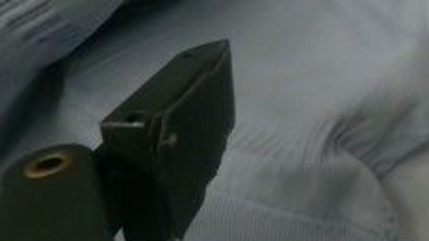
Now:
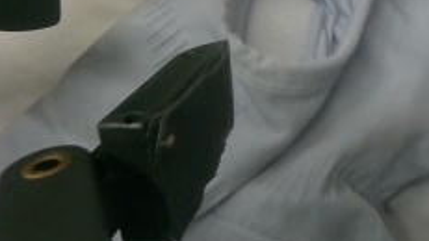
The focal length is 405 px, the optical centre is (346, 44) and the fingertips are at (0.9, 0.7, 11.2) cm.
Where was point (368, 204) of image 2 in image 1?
[366, 167]
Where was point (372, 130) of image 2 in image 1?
[367, 97]
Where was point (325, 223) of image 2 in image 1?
[324, 186]
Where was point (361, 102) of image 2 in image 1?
[355, 72]
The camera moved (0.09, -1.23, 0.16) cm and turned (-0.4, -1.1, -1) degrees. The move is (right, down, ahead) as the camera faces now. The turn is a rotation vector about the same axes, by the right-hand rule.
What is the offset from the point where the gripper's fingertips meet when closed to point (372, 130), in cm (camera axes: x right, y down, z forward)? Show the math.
Same point in image 1: (367, 97)
Lens distortion: small
Corrected for the turn = (367, 97) rotated by (0.4, 1.1, 1) degrees = (374, 95)
Shift in y = 95 - 130 = -35 px
Pixels from centre = 95 - 44 = 51 px
Depth = (focal length · move down - pixels from centre · move ahead) / shift = (405 · (-1.23) - 51 · 0.16) / (-35) = (-498.15 - 8.16) / (-35) = -506.31 / (-35) = 14.5 cm
Right of the camera = (x - centre x) · depth / focal length = (372 - 346) · 14.5 / 405 = 0.9 cm
Down from the camera = (y - centre y) · depth / focal length = (130 - 44) · 14.5 / 405 = 3.1 cm
From the fingertips = (right, down, depth) - fingertips = (0.9, 3.1, 14.5) - (0.9, 0.7, 11.2) = (0.0, 2.4, 3.3) cm
Between the fingers? no
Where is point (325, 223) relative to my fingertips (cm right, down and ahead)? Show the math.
Same point in image 1: (324, 186)
Lens distortion: small
Corrected for the turn = (324, 186) rotated by (0.4, 1.1, 1) degrees = (329, 182)
Shift in y = 182 - 223 = -41 px
Pixels from centre = 182 - 44 = 138 px
Depth = (focal length · move down - pixels from centre · move ahead) / shift = (405 · (-1.23) - 138 · 0.16) / (-41) = (-498.15 - 22.08) / (-41) = -520.23 / (-41) = 12.7 cm
Right of the camera = (x - centre x) · depth / focal length = (325 - 346) · 12.7 / 405 = -0.7 cm
Down from the camera = (y - centre y) · depth / focal length = (223 - 44) · 12.7 / 405 = 5.6 cm
From the fingertips = (right, down, depth) - fingertips = (-0.7, 5.6, 12.7) - (0.9, 0.7, 11.2) = (-1.6, 4.9, 1.5) cm
Between the fingers? no
